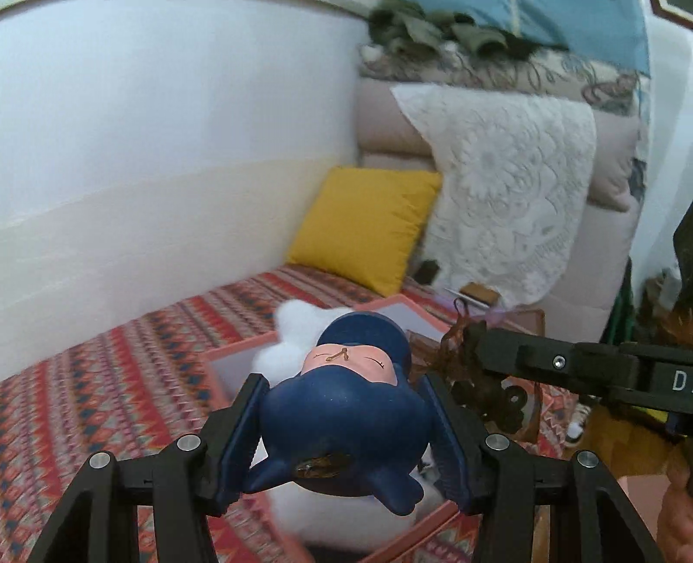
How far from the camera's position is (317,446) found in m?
0.074

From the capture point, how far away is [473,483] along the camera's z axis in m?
0.050

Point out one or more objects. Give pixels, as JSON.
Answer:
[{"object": "white wall", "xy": [173, 129]}, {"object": "red patterned bedspread", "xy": [108, 381]}, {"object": "blue figurine", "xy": [346, 415]}, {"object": "white plush toy", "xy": [299, 328]}, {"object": "white lace cushion", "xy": [506, 195]}, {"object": "salmon-pink box", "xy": [243, 348]}]

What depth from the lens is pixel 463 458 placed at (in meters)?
0.058

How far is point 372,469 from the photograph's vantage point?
0.249ft

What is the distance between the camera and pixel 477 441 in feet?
0.205

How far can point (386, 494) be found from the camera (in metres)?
0.071
